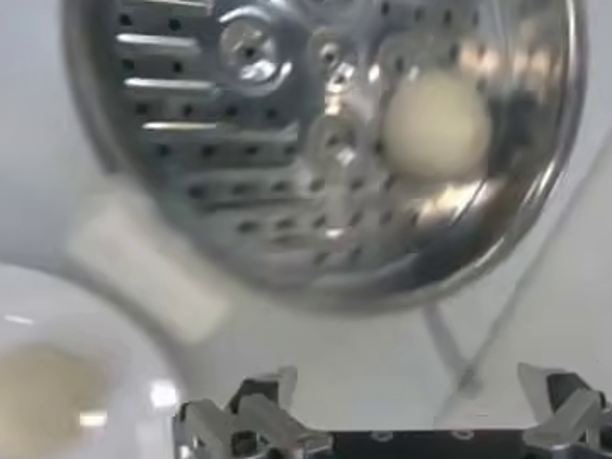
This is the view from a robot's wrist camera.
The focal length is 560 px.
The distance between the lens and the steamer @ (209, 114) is 0.336 m.
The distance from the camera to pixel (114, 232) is 0.275 m.
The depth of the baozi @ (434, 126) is 0.350 m.
